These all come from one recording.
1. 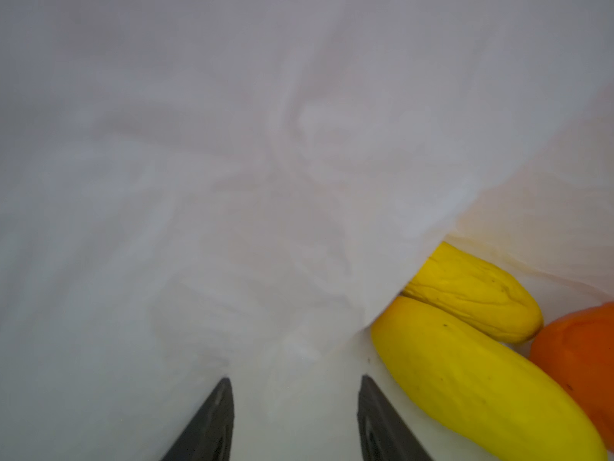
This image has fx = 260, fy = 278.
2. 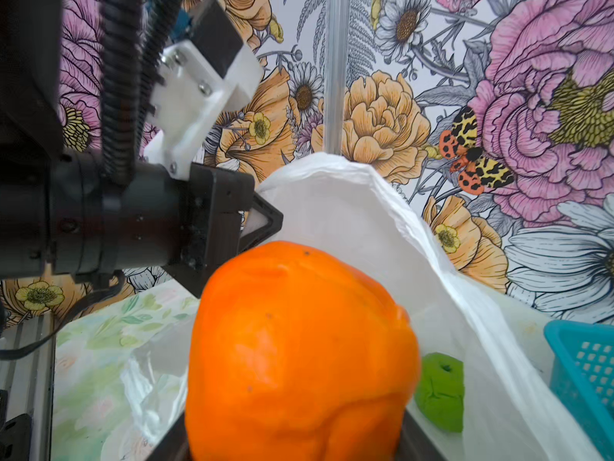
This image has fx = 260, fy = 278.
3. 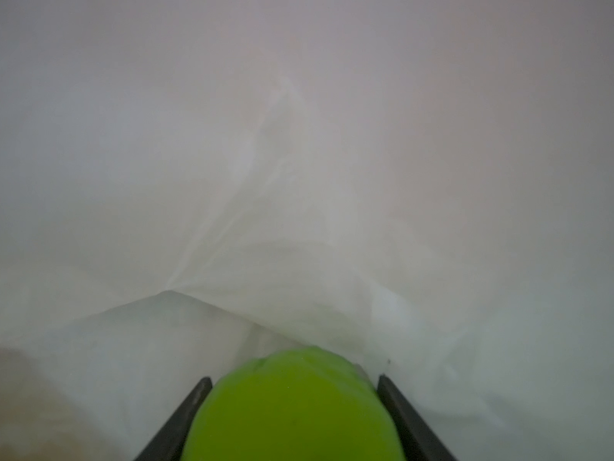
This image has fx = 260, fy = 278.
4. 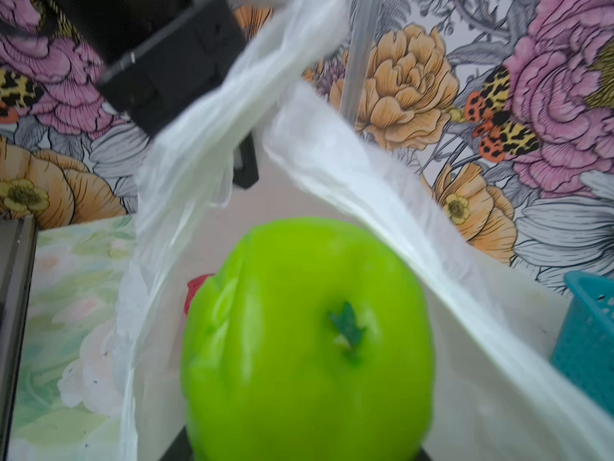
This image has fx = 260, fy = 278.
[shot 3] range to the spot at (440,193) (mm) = 166
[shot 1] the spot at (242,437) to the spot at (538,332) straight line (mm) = 204
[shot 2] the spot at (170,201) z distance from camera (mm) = 141
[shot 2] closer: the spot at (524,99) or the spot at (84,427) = spot at (84,427)
